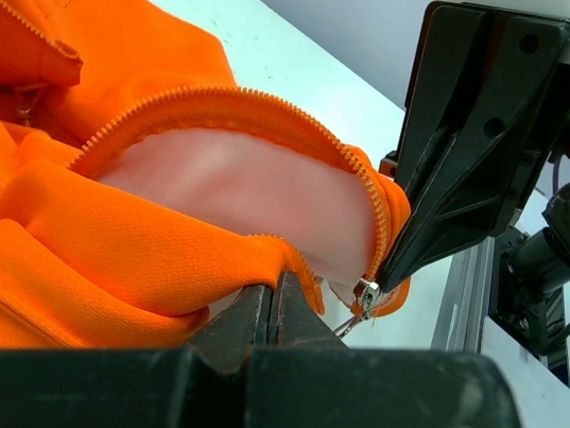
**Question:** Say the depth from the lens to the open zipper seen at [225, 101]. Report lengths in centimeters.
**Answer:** 16.1 cm

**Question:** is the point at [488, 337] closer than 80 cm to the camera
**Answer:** yes

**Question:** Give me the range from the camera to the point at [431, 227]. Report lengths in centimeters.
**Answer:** 18.1 cm

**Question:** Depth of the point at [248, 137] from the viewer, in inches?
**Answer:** 6.5 in

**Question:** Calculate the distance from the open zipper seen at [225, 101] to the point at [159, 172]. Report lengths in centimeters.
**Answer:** 3.9 cm

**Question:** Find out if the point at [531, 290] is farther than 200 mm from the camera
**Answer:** yes

